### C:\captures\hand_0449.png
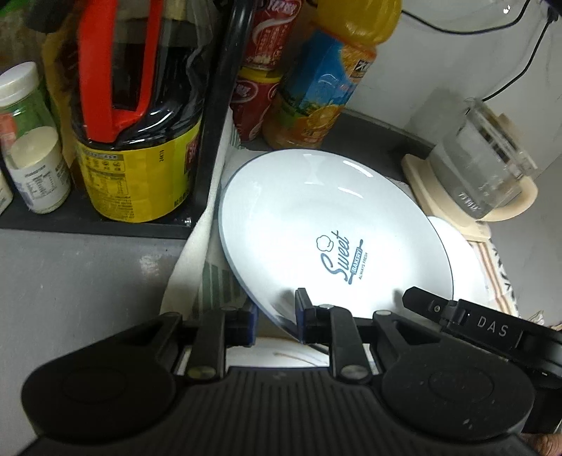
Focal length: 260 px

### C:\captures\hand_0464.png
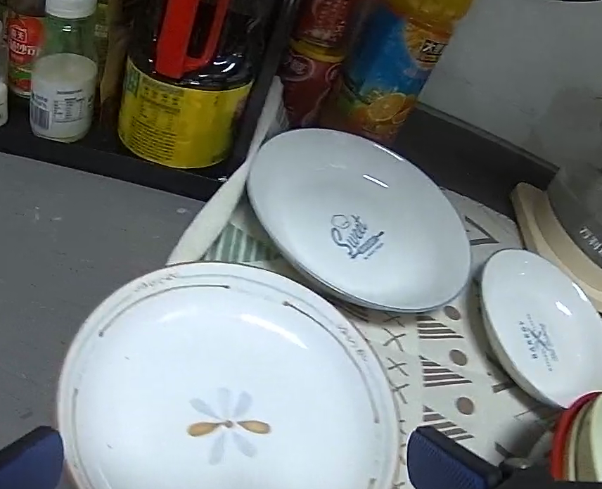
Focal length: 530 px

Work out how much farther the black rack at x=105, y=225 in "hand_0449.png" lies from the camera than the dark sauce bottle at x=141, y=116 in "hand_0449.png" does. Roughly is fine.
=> I'd say 5 cm.
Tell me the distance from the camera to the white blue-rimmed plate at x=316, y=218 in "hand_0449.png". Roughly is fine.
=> Around 21 cm.
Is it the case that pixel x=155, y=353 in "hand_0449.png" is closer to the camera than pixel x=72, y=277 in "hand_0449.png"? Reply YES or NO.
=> YES
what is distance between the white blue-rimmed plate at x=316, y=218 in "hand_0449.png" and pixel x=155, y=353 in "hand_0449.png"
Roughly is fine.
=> About 17 cm apart.
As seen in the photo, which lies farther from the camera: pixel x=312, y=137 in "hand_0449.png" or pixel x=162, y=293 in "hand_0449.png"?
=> Pixel x=312, y=137 in "hand_0449.png" is farther.
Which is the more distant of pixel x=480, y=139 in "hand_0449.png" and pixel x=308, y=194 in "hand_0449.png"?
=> I'd go with pixel x=480, y=139 in "hand_0449.png".
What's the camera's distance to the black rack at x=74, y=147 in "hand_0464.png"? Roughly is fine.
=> 38 cm.
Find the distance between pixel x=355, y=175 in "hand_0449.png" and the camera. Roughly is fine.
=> Maybe 23 cm.
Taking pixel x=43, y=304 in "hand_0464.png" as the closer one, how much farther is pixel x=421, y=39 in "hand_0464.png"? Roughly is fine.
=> Around 12 cm, I think.
